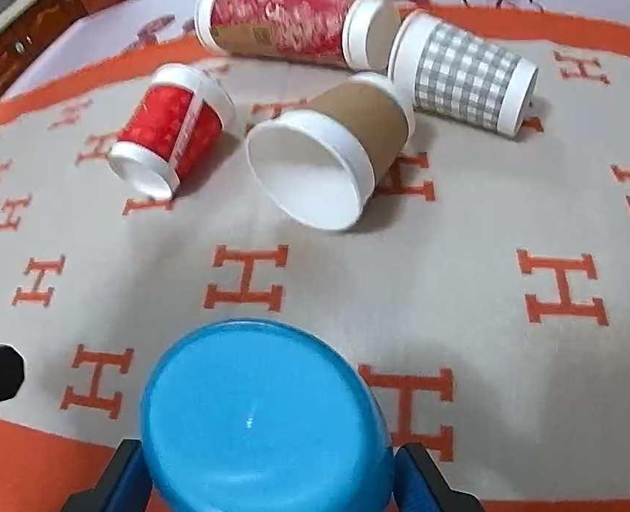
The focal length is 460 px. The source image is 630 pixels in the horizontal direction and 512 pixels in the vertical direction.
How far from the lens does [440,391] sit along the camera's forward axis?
20.1 centimetres

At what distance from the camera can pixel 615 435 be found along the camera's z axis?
0.552 feet

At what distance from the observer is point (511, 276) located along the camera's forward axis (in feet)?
0.75

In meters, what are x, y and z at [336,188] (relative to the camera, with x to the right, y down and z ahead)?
(0.012, -0.037, 0.247)

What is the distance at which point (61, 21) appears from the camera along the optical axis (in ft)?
5.17

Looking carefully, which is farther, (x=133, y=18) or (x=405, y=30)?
(x=133, y=18)

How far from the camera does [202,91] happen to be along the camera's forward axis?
0.30 meters

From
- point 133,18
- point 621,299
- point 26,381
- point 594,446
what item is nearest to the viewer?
point 594,446

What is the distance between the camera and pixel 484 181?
0.27 metres

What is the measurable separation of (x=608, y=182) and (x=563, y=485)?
197 millimetres

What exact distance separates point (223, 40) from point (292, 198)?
22.2cm

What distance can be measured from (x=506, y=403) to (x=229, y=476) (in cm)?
15.2

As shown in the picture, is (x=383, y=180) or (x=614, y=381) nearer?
(x=614, y=381)

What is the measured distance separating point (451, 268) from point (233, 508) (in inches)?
7.35

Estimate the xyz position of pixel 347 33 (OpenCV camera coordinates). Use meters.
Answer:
(0.028, -0.175, 0.325)

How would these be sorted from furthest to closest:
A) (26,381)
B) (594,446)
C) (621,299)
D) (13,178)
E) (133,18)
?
(133,18)
(13,178)
(26,381)
(621,299)
(594,446)

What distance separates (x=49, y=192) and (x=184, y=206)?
0.556 feet

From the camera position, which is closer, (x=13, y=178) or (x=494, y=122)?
(x=494, y=122)

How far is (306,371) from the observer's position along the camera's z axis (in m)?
0.10

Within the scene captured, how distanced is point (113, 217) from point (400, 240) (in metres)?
0.21

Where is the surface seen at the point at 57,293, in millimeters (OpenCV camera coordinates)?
(-187, 21, 292)

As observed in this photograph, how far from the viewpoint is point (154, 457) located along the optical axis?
0.301 feet

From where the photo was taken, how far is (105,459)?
21.0 centimetres
